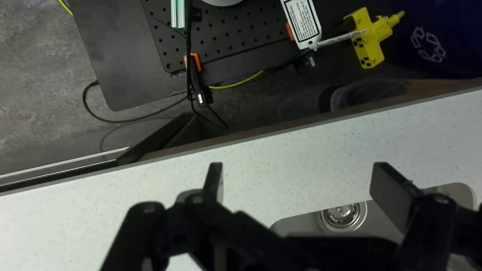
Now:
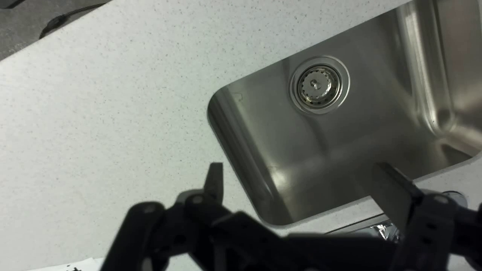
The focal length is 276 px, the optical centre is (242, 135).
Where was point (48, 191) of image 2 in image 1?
out of view
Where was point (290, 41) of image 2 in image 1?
[340, 197]
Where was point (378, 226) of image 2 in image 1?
out of view
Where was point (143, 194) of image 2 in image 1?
out of view
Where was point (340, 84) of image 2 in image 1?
[358, 212]
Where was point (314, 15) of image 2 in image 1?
[361, 183]
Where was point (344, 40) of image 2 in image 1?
hidden
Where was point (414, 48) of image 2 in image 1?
hidden
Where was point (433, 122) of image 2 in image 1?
hidden
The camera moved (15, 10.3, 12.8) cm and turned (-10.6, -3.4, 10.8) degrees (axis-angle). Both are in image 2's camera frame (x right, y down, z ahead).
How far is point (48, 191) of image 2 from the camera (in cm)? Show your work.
In image 1: out of view, so can't triangulate
Depth ≈ 44.1 cm
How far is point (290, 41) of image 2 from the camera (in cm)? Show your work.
In image 1: (340, 197)
Lens distortion: small
Corrected for the turn = (340, 197) rotated by (10.6, 3.4, -10.8) degrees = (362, 125)
Disparity in y = 125 - 41 = 84 px
Pixels from centre = 125 - 135 = -10 px
Depth = (focal length × move down - pixels from centre × move ahead) / disparity = (276 × 10.3 - (-10) × 12.8) / 84 = (2842.8 - (-128)) / 84 = 2970.8 / 84 = 35.4 cm
